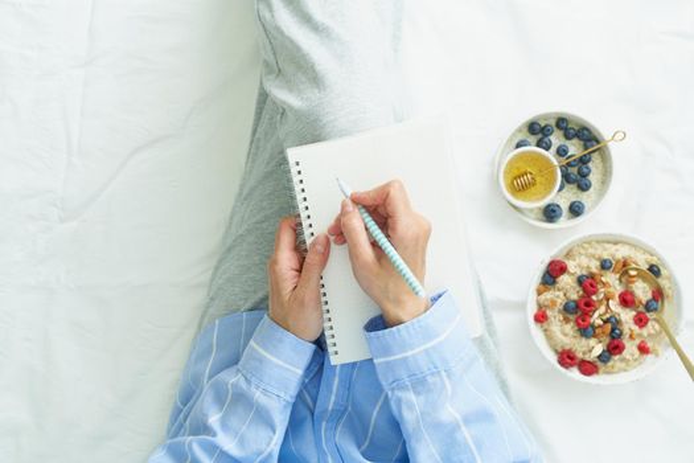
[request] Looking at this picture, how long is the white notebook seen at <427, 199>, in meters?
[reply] 0.206 meters.
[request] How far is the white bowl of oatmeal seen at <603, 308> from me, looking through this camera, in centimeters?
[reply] 106.5 centimeters.
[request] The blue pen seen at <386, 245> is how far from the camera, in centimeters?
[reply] 87.6 centimeters.
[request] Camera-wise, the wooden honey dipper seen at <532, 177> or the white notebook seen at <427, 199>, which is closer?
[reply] The white notebook.
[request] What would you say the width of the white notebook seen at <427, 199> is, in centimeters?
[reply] 14.5 centimeters.
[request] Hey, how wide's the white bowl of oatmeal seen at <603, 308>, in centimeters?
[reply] 15.9 centimeters.
